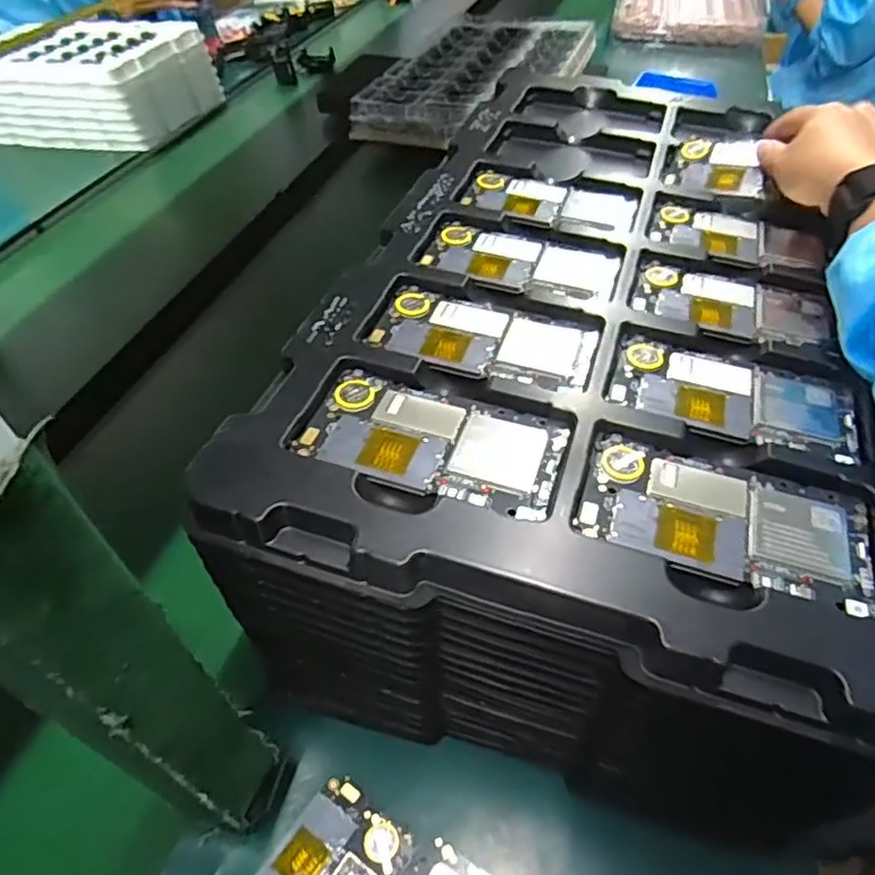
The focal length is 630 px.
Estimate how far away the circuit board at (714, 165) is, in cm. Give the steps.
Opposite edges: (662, 180), (765, 186)
True size: about 8.1 cm
Apparent size = sqrt((765 - 662)^2 + (186 - 180)^2) = 103 px
Depth = focal length * true size / apparent size = 630 * 8.1 / 103 = 49.5 cm
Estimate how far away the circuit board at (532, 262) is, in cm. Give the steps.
Opposite edges: (429, 246), (615, 283)
True size: about 12.4 cm
Apparent size = sqrt((615 - 429)^2 + (283 - 246)^2) = 190 px
Depth = focal length * true size / apparent size = 630 * 12.4 / 190 = 41.1 cm
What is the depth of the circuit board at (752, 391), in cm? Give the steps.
Opposite edges: (611, 371), (859, 435)
True size: about 13.6 cm
Apparent size = sqrt((859 - 611)^2 + (435 - 371)^2) = 256 px
Depth = focal length * true size / apparent size = 630 * 13.6 / 256 = 33.5 cm
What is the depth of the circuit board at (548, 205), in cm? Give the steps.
Opposite edges: (467, 188), (635, 216)
True size: about 12.4 cm
Apparent size = sqrt((635 - 467)^2 + (216 - 188)^2) = 170 px
Depth = focal length * true size / apparent size = 630 * 12.4 / 170 = 46.0 cm
